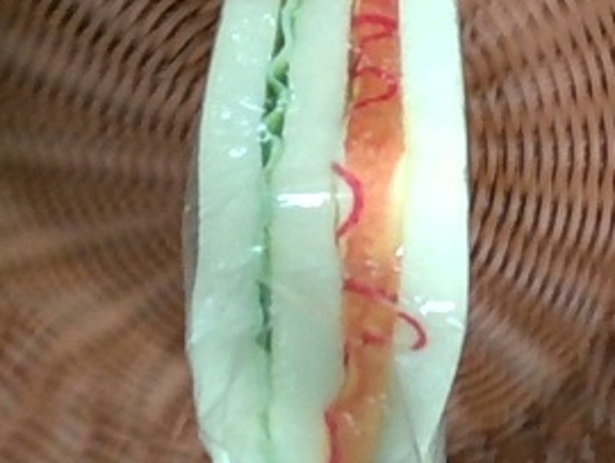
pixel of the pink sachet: can't see any pink sachet
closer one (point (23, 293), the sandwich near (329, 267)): sandwich near (329, 267)
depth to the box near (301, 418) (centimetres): no box in view
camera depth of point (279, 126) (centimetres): 14.4
